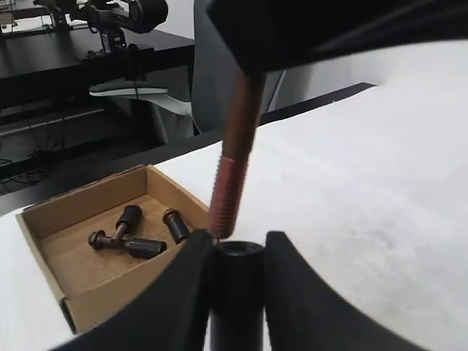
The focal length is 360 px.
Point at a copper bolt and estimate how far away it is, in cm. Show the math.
Position in the image: (232, 156)
Edge pixels: (218, 237), (251, 76)
Size in the image = sqrt((251 - 218)**2 + (237 - 76)**2) = 164 px
Real size ~ 4.9 cm
Distance = focal length * real size / size in the image = 360 * 4.9 / 164 = 10.8 cm
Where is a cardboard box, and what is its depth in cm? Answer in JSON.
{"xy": [54, 209], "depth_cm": 40.8}
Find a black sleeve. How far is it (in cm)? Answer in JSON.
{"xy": [235, 292], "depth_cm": 11.0}
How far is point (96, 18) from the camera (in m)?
1.193
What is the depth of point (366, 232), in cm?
38.9
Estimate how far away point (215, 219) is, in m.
0.109
